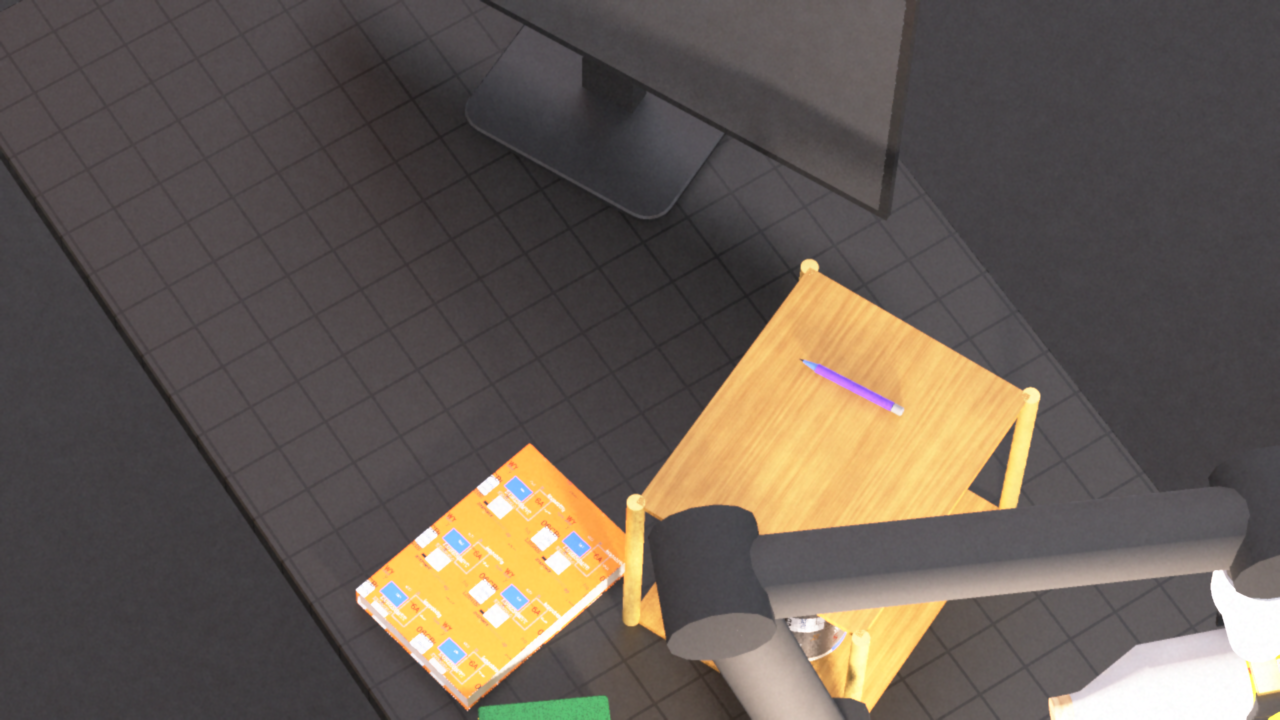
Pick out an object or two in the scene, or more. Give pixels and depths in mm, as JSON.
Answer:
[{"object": "book", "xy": [496, 576], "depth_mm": 4000}]

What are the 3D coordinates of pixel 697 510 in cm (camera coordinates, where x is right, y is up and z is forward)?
(4.2, -11.1, 337.8)

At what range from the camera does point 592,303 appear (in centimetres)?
415.7

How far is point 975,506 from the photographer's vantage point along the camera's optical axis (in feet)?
13.331

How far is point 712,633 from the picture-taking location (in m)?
3.366

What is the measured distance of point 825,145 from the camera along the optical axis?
4.060 m

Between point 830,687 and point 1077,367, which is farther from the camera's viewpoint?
point 1077,367

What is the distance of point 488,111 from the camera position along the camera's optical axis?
423.8 centimetres

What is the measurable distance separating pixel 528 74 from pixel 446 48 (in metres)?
0.085

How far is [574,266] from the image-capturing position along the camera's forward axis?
4.175 metres

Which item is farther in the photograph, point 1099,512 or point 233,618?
point 233,618

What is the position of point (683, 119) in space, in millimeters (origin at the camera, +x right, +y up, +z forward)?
(40, 223, 4238)

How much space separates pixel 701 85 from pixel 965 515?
31.31 inches

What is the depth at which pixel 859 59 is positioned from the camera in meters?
3.907

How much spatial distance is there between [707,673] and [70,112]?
812mm

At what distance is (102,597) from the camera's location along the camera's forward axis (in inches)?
198.02

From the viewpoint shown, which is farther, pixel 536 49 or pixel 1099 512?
pixel 536 49

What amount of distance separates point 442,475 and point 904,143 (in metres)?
1.381
